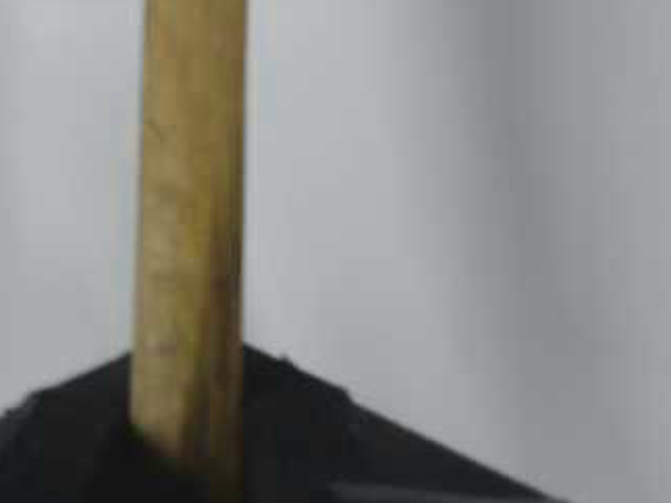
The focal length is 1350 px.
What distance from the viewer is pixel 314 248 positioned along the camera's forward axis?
0.780ft

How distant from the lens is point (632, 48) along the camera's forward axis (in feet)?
0.842

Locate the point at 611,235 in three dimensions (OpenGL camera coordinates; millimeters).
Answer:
(49, 3, -246)

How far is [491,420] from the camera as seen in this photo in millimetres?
234

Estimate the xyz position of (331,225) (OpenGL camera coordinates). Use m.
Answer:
(-0.001, 0.005, -0.239)

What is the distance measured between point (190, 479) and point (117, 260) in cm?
12.2

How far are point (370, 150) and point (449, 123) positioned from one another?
0.051 ft

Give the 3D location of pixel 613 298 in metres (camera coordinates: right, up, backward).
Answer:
(0.049, -0.008, -0.243)

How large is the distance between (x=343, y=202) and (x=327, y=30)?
0.033 meters

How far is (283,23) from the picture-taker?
249mm

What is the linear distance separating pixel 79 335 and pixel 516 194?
0.267 feet

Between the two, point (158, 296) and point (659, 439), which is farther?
point (659, 439)

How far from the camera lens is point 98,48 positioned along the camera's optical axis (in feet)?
0.797

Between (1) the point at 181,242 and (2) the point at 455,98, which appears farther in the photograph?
(2) the point at 455,98

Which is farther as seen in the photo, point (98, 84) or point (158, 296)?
point (98, 84)

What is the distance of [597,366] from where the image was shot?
0.239 meters

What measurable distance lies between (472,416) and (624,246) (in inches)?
1.65

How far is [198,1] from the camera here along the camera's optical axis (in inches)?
4.82

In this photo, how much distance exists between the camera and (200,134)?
0.395 feet

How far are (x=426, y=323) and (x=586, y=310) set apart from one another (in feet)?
0.093

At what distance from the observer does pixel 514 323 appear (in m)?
0.239
